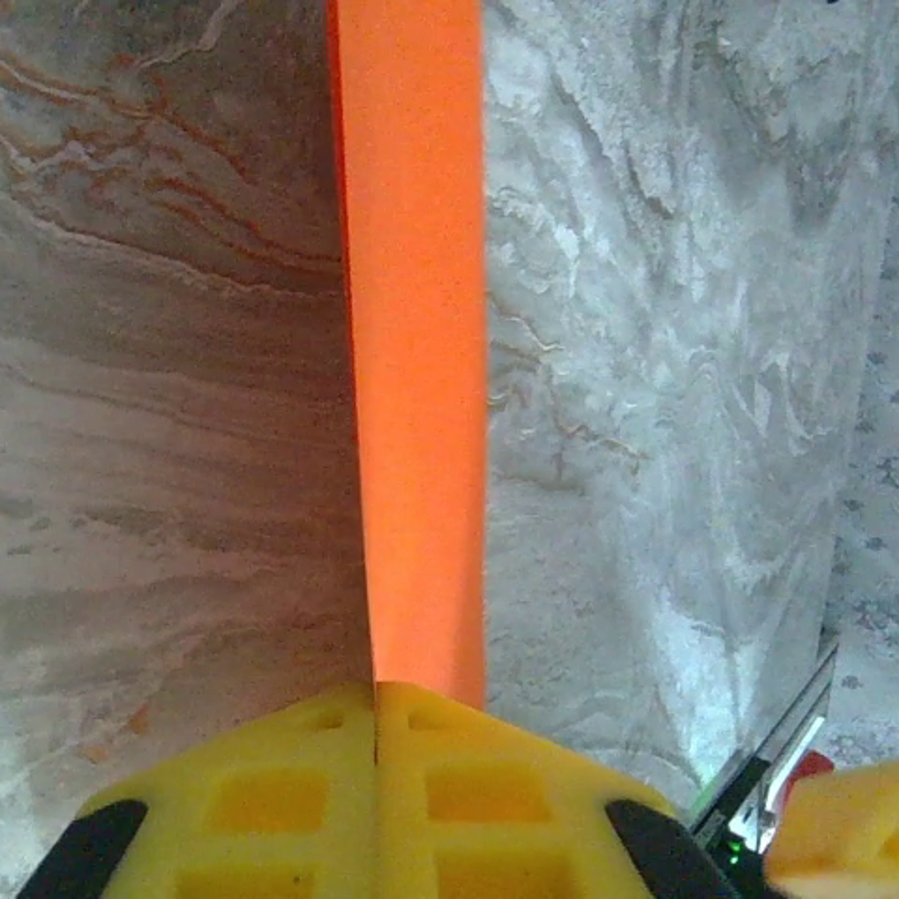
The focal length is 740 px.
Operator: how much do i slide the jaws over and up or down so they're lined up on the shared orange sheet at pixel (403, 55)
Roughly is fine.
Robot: Right 1 cm / up 8 cm.
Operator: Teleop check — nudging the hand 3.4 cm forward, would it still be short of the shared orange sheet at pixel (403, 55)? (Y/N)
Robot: Y.
